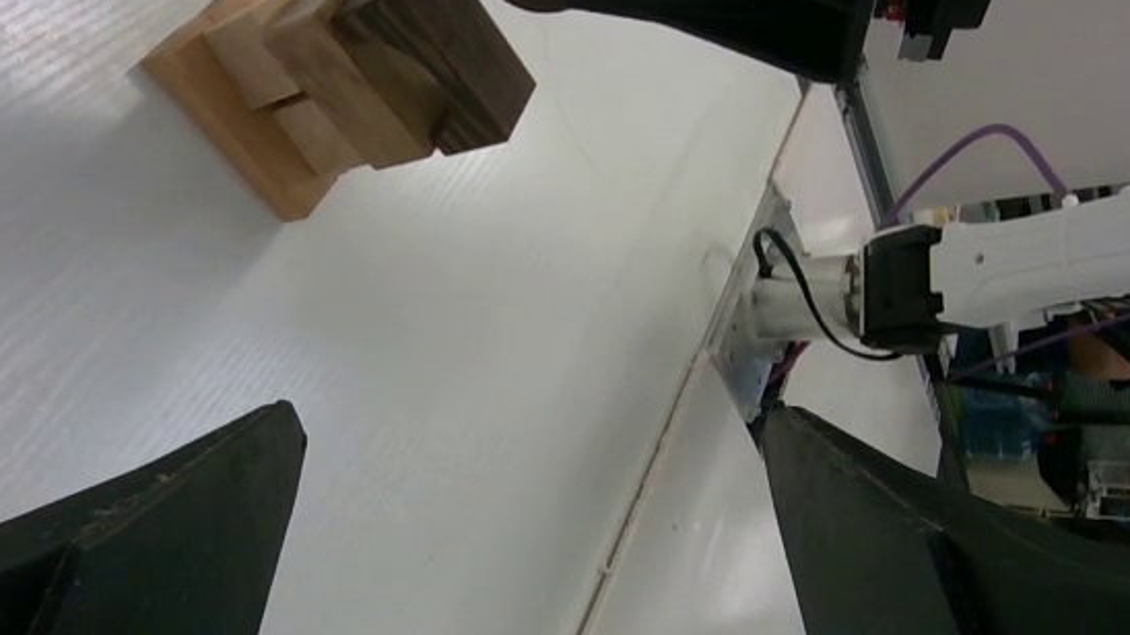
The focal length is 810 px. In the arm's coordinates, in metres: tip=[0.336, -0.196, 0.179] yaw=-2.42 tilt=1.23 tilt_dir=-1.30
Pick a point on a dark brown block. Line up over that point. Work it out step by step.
Dark brown block: pixel (417, 7)
Going straight down, the gripper lands at: (121, 433)
Error right in the image ~ 0.032 m
Error up in the image ~ 0.122 m
Image right, in the arm's axes = (cos(yaw), sin(yaw)) = (cos(-2.42), sin(-2.42)) = (-0.751, -0.661)
Image up, in the arm's axes = (-sin(yaw), cos(yaw)) = (0.661, -0.751)
Move = error right * image right + error up * image up = 0.032 * (-0.751, -0.661) + 0.122 * (0.661, -0.751) = (0.057, -0.113) m
Goal = tip + move = (0.336, -0.196) + (0.057, -0.113) = (0.393, -0.309) m
Length of the move = sqrt(0.057**2 + (-0.113)**2) = 0.127 m
Lined up before moving (within 0.02 m)? 0.127 >= 0.02, so no
